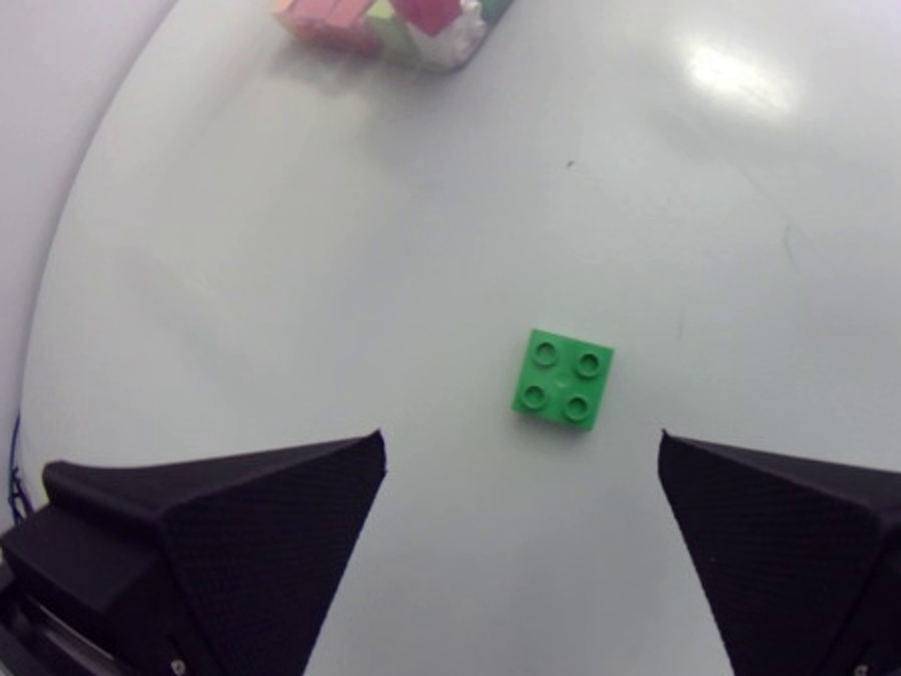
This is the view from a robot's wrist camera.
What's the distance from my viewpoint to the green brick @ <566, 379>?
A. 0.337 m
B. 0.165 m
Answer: B
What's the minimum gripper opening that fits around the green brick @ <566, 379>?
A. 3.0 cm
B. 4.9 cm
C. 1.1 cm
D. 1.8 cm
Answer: A
